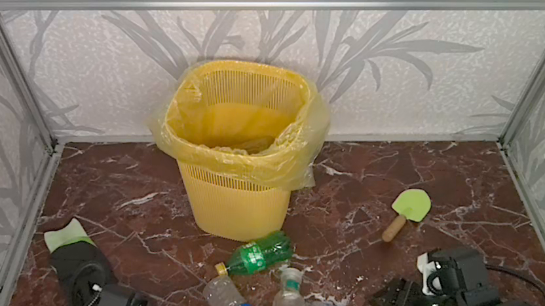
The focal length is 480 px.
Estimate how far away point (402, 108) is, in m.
1.23
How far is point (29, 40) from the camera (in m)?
1.06
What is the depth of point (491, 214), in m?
1.10
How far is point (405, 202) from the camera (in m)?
1.11
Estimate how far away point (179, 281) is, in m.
0.99
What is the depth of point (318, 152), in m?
0.87
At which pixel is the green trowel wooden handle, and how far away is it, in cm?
(414, 204), 110.7 cm
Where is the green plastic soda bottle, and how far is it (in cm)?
(276, 248), 97.3 cm
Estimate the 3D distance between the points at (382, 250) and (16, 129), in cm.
88.8
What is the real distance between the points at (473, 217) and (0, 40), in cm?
110.1
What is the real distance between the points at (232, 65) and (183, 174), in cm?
24.3
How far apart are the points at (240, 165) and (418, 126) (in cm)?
66.8
